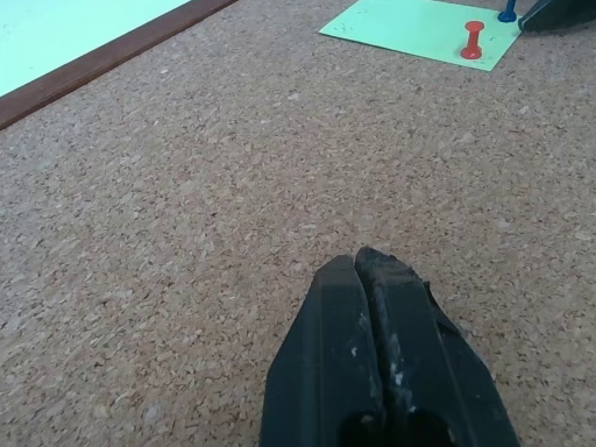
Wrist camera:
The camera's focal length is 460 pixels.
<question>Are the camera and the spot at pixel [84, 380] separated by more than 5 centimetres?</question>
<answer>Yes.</answer>
<question>So how far away from us is the spot at pixel [403, 378] in this picture?</question>
<answer>6.0 centimetres.</answer>
<question>What's the straight distance from the spot at pixel [198, 404] over to the spot at pixel [403, 378]?</question>
<answer>4.9 centimetres.</answer>
<question>ok so the spot at pixel [490, 35] and the spot at pixel [65, 347], which one is further away from the camera in this shot</question>
<answer>The spot at pixel [490, 35].</answer>
<question>Tell me how far into the scene the spot at pixel [198, 404] sits, measured from the camera.</question>
<answer>9.2 centimetres.</answer>
